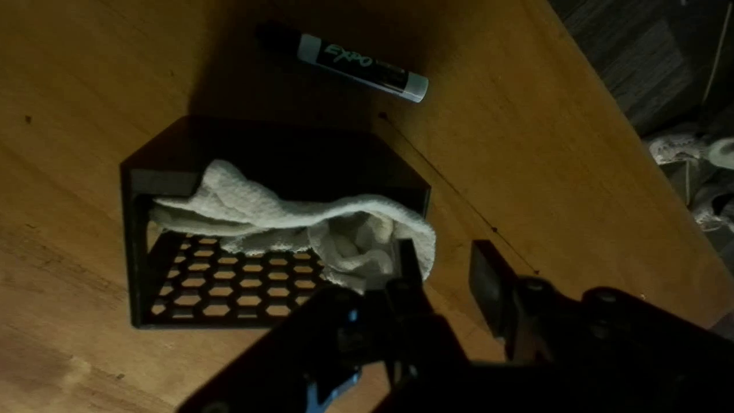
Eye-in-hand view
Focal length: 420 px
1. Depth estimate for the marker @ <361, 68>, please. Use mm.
287 mm
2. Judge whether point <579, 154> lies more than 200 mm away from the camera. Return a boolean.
true
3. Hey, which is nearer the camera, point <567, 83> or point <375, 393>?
point <567, 83>
